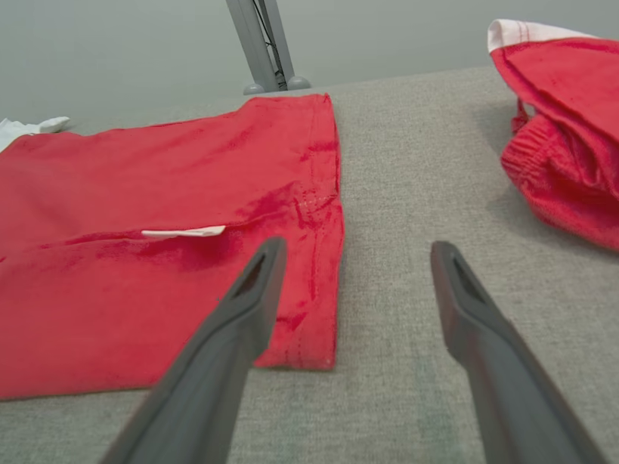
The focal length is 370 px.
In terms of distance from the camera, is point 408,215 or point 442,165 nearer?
point 408,215

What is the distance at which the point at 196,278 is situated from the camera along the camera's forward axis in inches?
7.68

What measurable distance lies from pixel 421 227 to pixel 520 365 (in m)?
0.13

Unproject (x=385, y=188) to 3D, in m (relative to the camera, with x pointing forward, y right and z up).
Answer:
(0.212, 0.045, 0.026)

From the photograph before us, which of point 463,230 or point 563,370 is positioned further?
point 463,230

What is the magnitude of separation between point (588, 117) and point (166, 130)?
0.951 feet

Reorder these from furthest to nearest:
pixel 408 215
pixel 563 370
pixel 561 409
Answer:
pixel 408 215 → pixel 563 370 → pixel 561 409

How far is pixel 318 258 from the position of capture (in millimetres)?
175

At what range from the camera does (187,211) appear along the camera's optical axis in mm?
231

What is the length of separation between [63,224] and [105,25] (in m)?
0.50

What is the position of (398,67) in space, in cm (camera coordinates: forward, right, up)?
(60.2, 14.9, 27.7)

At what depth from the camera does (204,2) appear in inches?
22.18

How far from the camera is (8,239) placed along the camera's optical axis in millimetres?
251

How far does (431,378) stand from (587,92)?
159mm

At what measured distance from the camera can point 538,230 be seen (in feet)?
0.55

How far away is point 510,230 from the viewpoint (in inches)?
6.78

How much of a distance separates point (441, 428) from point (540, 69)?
0.618 ft

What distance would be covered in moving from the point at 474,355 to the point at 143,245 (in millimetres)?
183

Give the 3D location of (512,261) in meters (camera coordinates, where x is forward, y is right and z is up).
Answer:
(0.160, 0.094, -0.014)

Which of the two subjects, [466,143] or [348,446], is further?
[466,143]

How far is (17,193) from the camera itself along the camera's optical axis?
28.5 cm

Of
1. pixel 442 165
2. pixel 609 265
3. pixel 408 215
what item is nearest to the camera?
pixel 609 265

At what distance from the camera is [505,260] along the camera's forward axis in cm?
16.2
